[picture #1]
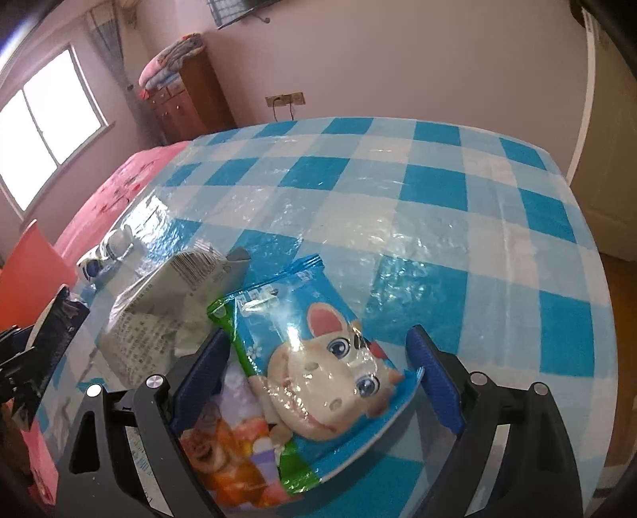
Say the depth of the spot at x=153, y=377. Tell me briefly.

The spot at x=153, y=377 sits about 2.6 inches away.

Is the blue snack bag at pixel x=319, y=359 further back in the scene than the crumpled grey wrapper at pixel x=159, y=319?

No.

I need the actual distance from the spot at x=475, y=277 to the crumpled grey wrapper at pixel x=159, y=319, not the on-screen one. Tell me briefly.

Around 7.6 inches, point to point.

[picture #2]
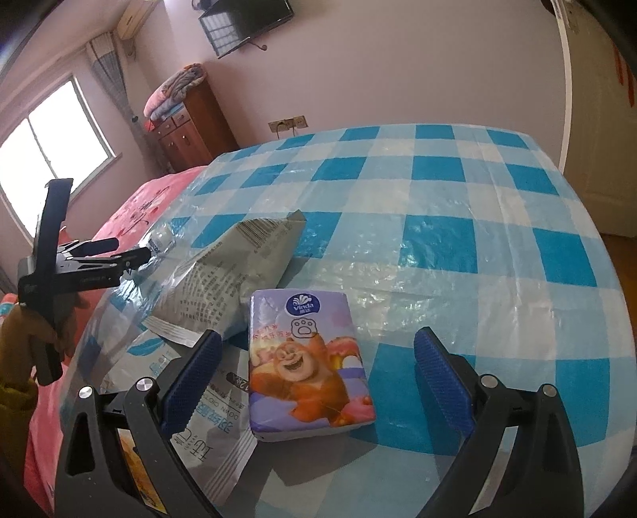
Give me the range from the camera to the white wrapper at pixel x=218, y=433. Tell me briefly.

Around 3.7 inches.

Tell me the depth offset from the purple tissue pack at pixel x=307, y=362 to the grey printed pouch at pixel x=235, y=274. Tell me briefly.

The gap is 2.4 inches.

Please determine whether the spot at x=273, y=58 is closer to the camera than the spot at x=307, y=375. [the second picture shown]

No.

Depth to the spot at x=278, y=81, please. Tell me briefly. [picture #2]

The spot at x=278, y=81 sits about 50.9 inches away.

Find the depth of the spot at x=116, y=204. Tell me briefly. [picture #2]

Maybe 76.5 inches.

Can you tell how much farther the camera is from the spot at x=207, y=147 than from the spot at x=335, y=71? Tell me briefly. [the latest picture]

Looks like 25.3 inches.

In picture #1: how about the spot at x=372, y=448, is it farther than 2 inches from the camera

Yes.

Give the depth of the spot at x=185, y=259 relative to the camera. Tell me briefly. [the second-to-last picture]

That's 5.3 inches.

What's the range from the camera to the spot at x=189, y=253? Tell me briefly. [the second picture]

The camera is 9.8 inches from the spot at x=189, y=253.

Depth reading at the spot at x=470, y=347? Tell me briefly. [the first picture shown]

Its depth is about 4.3 inches.

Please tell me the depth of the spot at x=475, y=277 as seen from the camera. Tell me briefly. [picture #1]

5.1 inches or so.

